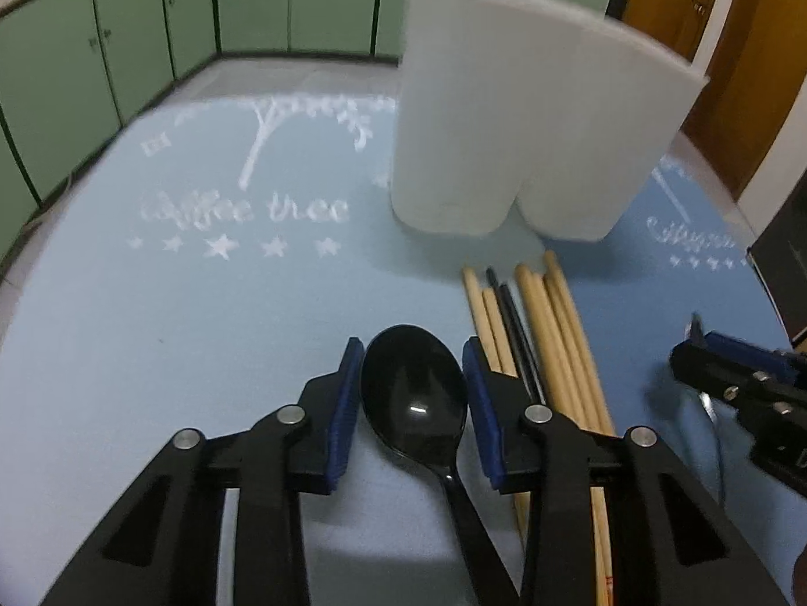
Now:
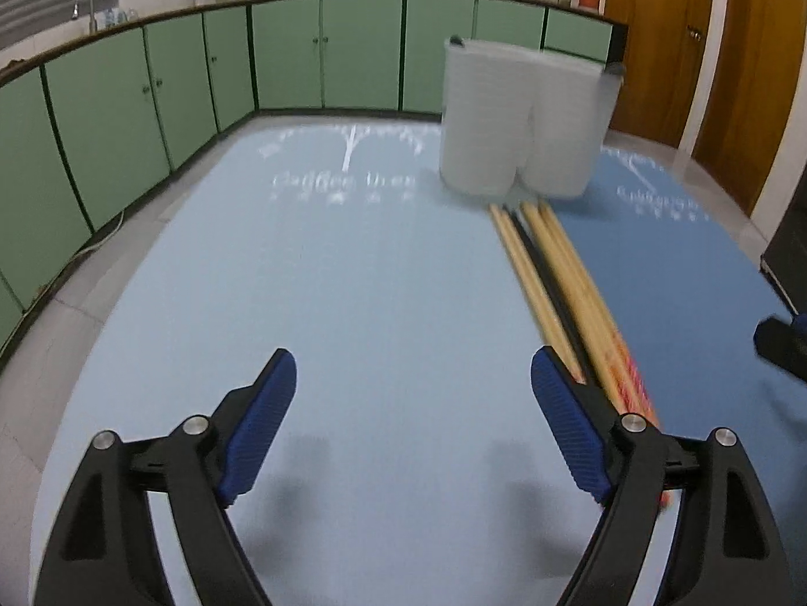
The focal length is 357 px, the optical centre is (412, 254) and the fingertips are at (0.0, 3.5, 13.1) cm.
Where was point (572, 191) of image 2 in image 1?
[596, 234]
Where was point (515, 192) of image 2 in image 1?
[509, 236]
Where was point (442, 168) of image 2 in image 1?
[392, 185]
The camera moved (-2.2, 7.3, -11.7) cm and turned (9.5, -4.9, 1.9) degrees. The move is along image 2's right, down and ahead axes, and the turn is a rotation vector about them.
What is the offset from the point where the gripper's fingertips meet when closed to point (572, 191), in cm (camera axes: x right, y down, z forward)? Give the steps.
In image 1: (596, 234)
Lens distortion: large, but it has little effect on this depth
Corrected for the turn = (596, 234) rotated by (-9.5, 4.9, -1.9) degrees = (637, 287)
Parallax in y = 287 - 191 = 96 px
Pixels from centre = 287 - 254 = 33 px
Depth = (focal length × move down - pixels from centre × move ahead) / parallax = (357 × 7.3 - 33 × (-11.7)) / 96 = (2606.1 - (-386.1)) / 96 = 2992.2 / 96 = 31.2 cm
Right of the camera ≈ 15.2 cm
Down from the camera ≈ -5.9 cm
Offset = (right, down, depth) - fingertips = (15.2, -5.9, 31.2) - (0.0, 3.5, 13.1) = (15.2, -9.4, 18.1) cm
Between the fingers? no
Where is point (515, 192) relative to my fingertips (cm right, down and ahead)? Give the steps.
In image 1: (509, 236)
Lens distortion: small
Corrected for the turn = (509, 236) rotated by (-9.5, 4.9, -1.9) degrees = (544, 292)
Parallax in y = 292 - 192 = 100 px
Pixels from centre = 292 - 254 = 38 px
Depth = (focal length × move down - pixels from centre × move ahead) / parallax = (357 × 7.3 - 38 × (-11.7)) / 100 = (2606.1 - (-444.6)) / 100 = 3050.7 / 100 = 30.5 cm
Right of the camera ≈ 9.1 cm
Down from the camera ≈ -5.5 cm
Offset = (right, down, depth) - fingertips = (9.1, -5.5, 30.5) - (0.0, 3.5, 13.1) = (9.1, -9.0, 17.4) cm
Between the fingers? no
